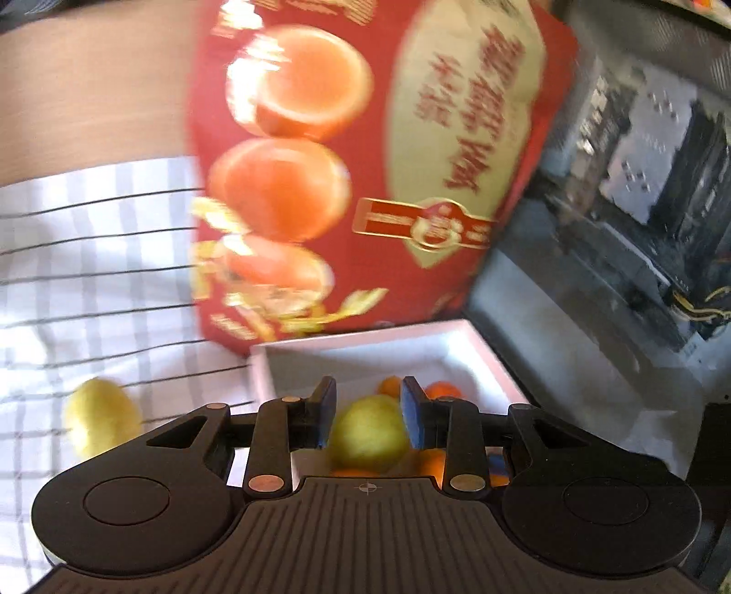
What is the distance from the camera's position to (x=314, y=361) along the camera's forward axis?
0.872 feet

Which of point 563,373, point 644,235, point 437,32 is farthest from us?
point 563,373

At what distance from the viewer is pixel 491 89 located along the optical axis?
193 mm

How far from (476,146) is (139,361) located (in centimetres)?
32.8

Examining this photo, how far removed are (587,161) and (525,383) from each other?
27.0 cm

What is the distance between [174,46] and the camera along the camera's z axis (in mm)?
179

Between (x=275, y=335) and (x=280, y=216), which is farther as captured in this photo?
(x=275, y=335)

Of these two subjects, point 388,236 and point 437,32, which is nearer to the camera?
point 437,32

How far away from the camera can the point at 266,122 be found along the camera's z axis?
184 mm

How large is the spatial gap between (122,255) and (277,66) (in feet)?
0.714

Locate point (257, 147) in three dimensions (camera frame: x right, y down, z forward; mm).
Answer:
(-69, -97, 194)

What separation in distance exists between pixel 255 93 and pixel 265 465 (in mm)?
199

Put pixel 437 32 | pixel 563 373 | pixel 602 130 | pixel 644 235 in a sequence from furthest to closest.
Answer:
1. pixel 602 130
2. pixel 563 373
3. pixel 644 235
4. pixel 437 32

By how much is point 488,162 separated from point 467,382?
209 mm

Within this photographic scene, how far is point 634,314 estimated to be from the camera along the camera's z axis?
0.811 feet

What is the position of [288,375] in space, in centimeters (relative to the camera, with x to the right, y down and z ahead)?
(-6.0, 5.8, 25.6)

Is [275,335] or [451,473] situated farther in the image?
[275,335]

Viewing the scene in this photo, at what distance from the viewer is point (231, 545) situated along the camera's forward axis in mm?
42

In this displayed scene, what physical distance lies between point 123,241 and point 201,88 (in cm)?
16.9

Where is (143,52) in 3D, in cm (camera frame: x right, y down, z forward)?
(-17.4, -19.3, 16.9)

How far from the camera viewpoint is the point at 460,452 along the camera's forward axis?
7.0 cm

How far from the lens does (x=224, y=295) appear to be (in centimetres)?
26.5

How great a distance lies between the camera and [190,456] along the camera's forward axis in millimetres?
63
